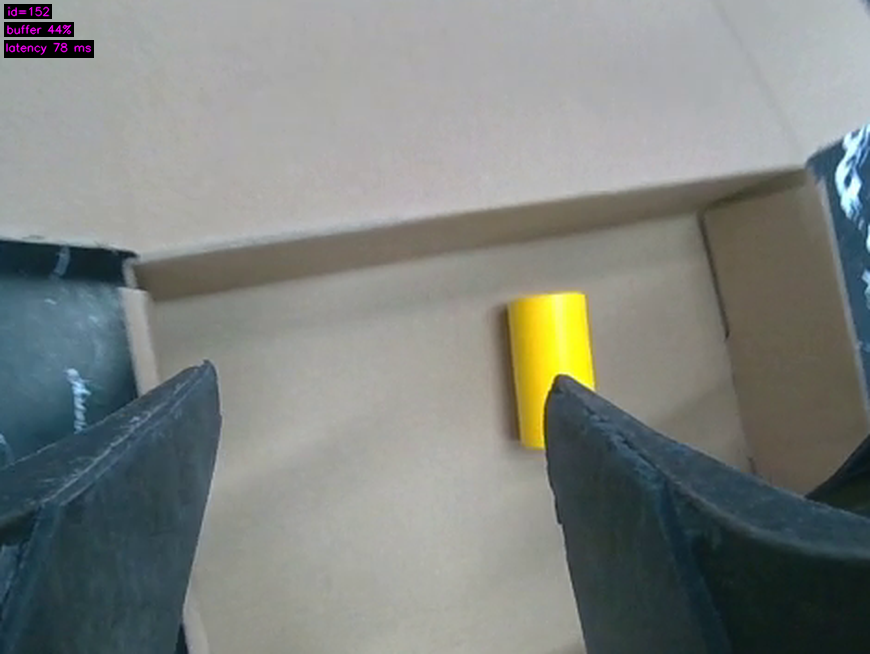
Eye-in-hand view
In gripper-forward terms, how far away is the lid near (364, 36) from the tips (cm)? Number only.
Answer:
14.4
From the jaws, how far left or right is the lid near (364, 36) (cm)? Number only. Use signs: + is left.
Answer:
0.7
